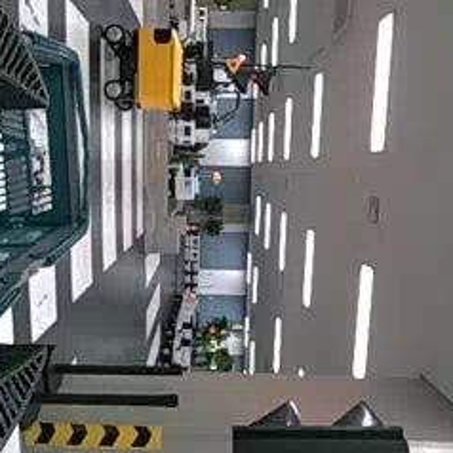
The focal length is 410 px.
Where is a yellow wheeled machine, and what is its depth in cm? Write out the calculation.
Location: (147, 48)
Edge pixels: (141, 108), (144, 30)
Apparent size = √((144 − 141)² + (108 − 30)²) = 78 px
True size ≈ 72.0 cm
Depth = focal length × true size / apparent size = 410 × 72.0 / 78 = 378.5 cm
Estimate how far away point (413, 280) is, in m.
3.290
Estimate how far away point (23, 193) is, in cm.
47.2
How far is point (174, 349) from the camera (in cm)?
942.3
